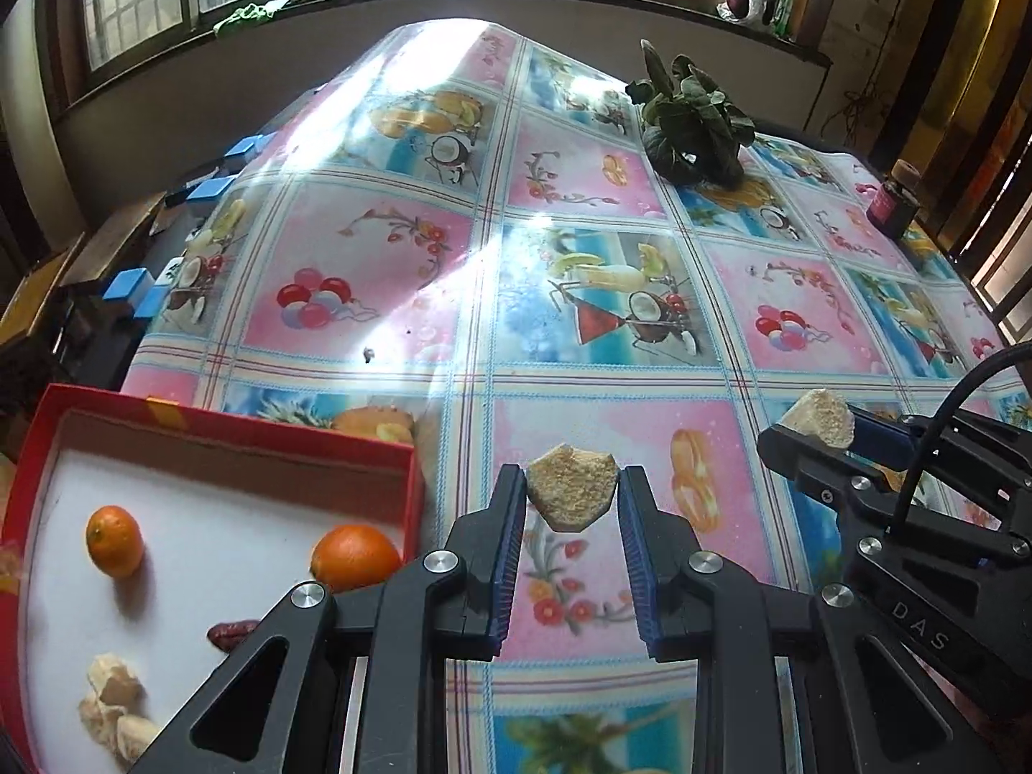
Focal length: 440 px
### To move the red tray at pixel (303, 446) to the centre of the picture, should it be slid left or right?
right

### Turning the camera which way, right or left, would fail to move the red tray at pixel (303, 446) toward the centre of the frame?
right

